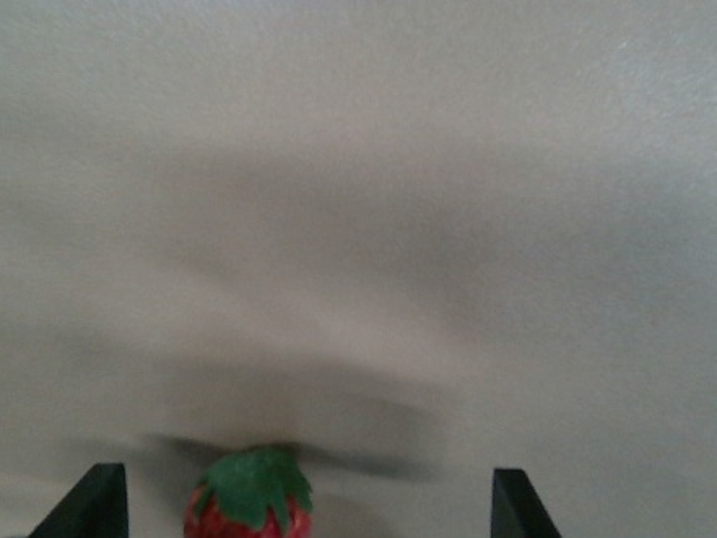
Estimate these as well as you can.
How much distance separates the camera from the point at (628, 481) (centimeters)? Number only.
16.9
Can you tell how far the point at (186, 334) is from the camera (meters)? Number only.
0.152
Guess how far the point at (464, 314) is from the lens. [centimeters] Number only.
15.2
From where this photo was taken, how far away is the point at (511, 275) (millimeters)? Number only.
150
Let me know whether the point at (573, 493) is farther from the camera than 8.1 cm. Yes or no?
yes
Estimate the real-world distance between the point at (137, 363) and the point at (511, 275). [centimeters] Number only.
9.3
